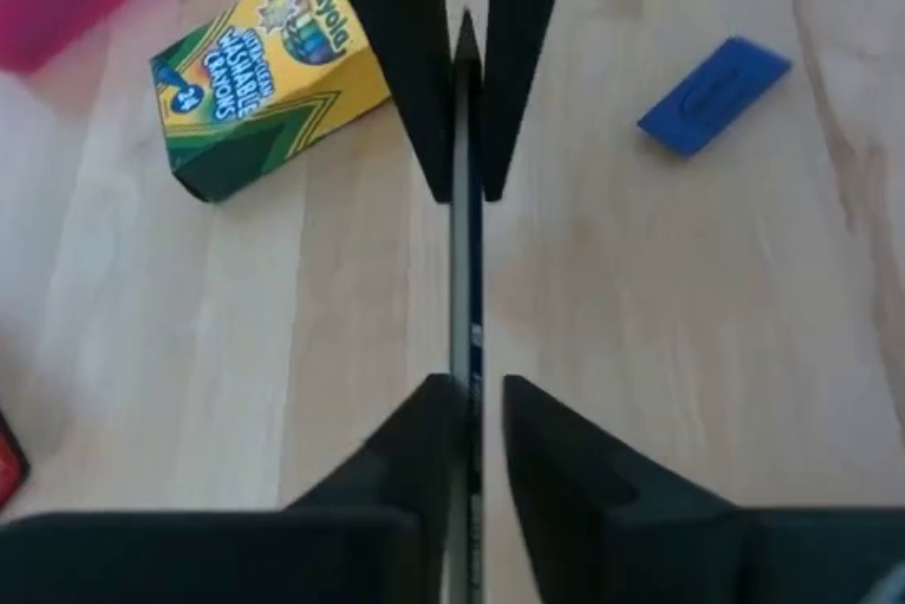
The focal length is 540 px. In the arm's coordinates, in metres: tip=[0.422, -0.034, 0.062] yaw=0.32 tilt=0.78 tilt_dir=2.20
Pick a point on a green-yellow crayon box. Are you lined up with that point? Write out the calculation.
Green-yellow crayon box: pixel (267, 78)
Spot straight below the gripper: (480, 401)
Error right in the picture ≈ -0.087 m
Error up in the picture ≈ 0.141 m
Picture right, in the arm's axes = (cos(yaw), sin(yaw)) = (cos(0.32), sin(0.32)) = (0.949, 0.315)
Picture up, in the arm's axes = (-sin(yaw), cos(yaw)) = (-0.315, 0.949)
Move = error right * picture right + error up * picture up = -0.087 * (0.949, 0.315) + 0.141 * (-0.315, 0.949) = (-0.127, 0.106) m
Target = tip + move = (0.422, -0.034) + (-0.127, 0.106) = (0.295, 0.072) m
Length of the move = sqrt((-0.127)^2 + 0.106^2) = 0.165 m
Lined up (within 0.02 m)? 0.165 >= 0.02, so no
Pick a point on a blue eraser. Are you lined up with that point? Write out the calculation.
Blue eraser: pixel (744, 67)
Spot straight below the gripper: (480, 401)
Error right in the picture ≈ 0.082 m
Error up in the picture ≈ 0.113 m
Picture right, in the arm's axes = (cos(yaw), sin(yaw)) = (cos(0.32), sin(0.32)) = (0.949, 0.315)
Picture up, in the arm's axes = (-sin(yaw), cos(yaw)) = (-0.315, 0.949)
Move = error right * picture right + error up * picture up = 0.082 * (0.949, 0.315) + 0.113 * (-0.315, 0.949) = (0.042, 0.133) m
Target = tip + move = (0.422, -0.034) + (0.042, 0.133) = (0.464, 0.099) m
Length of the move = sqrt(0.042^2 + 0.133^2) = 0.139 m
Lined up (within 0.02 m)? 0.139 >= 0.02, so no
